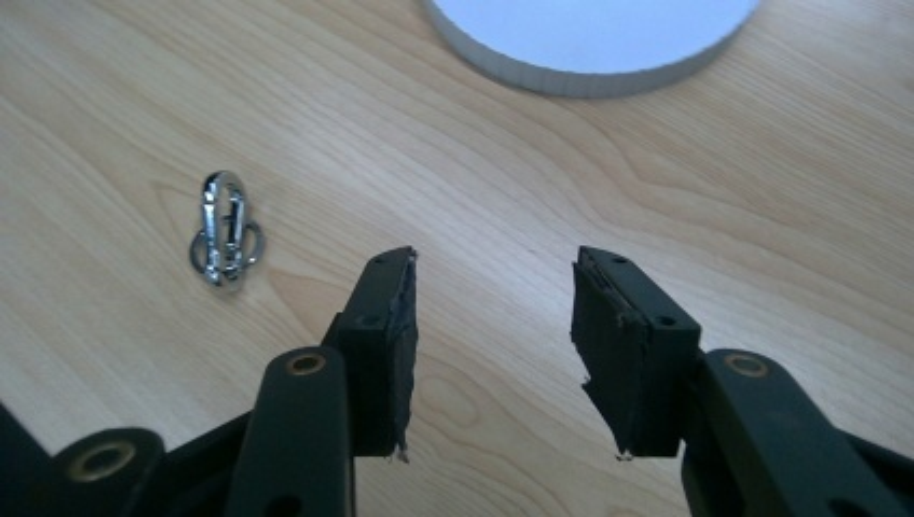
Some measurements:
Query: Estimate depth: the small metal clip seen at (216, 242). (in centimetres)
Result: 18.4 cm
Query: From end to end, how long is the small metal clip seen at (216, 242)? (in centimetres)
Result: 4.5 cm
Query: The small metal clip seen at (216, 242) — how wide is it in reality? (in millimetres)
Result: 24 mm
